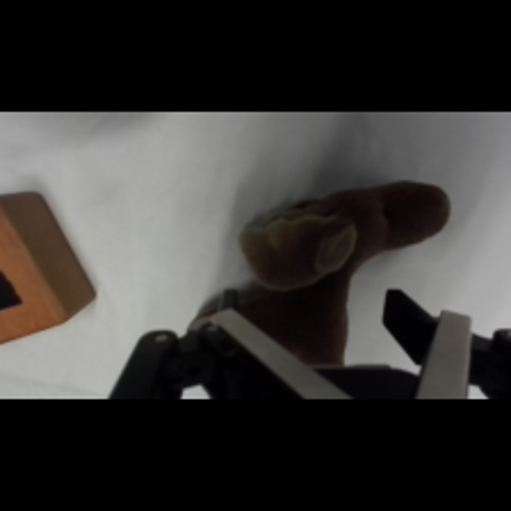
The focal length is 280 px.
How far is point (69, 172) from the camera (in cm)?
18.4
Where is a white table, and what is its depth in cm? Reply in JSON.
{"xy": [149, 183], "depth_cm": 18.4}
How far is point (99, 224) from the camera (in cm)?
19.3
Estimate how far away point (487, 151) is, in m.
0.174
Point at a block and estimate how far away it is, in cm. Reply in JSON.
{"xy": [35, 268], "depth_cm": 17.0}
